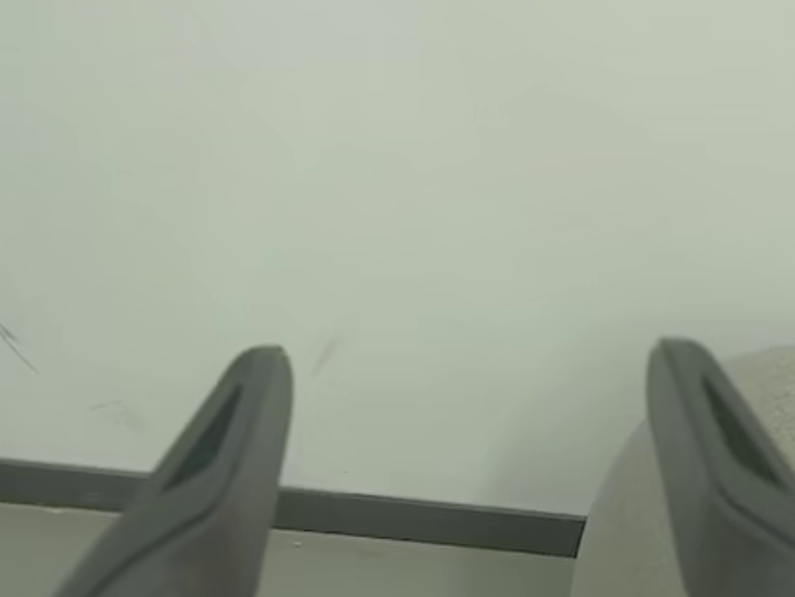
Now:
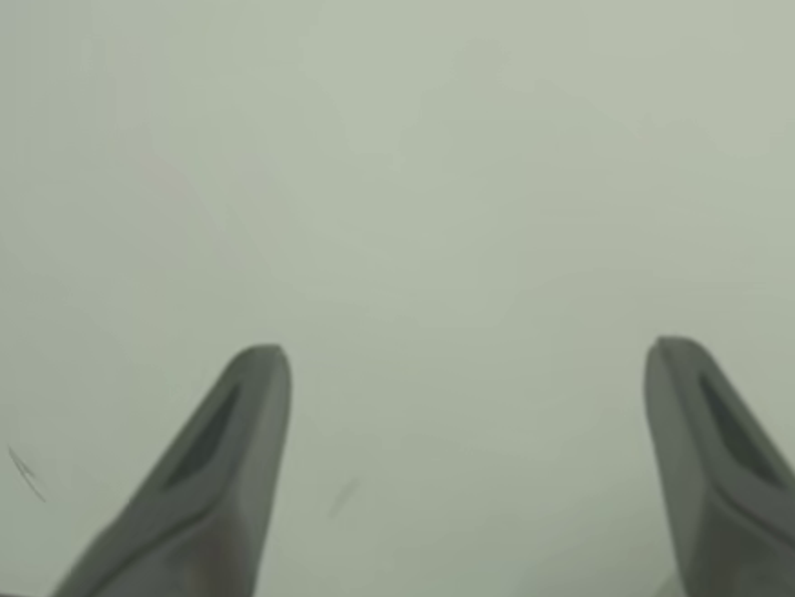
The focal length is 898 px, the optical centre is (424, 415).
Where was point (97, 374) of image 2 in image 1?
[69, 227]
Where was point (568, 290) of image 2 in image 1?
[553, 118]
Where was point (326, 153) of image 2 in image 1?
out of view
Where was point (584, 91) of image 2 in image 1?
out of view
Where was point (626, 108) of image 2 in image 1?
out of view
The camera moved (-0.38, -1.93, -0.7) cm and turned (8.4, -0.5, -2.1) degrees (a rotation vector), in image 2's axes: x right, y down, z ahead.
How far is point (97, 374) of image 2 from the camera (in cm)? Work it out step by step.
In image 1: (69, 227)
Lens distortion: small
With the camera's turn undone = (69, 227) rotated by (-8.4, 0.5, 2.1) degrees = (90, 349)
Disparity in y = 349 − 374 = -25 px
Pixels from centre = 349 − 415 = -66 px
Depth = (focal length × move down − pixels from centre × move ahead) ÷ disparity = (898 × (-1.93) − (-66) × (-0.7)) ÷ (-25) = (-1733.14 − 46.2) ÷ (-25) = -1779.34 ÷ (-25) = 71.2 cm
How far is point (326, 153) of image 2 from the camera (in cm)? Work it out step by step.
In image 1: out of view, so can't triangulate
Depth ≈ 63.2 cm
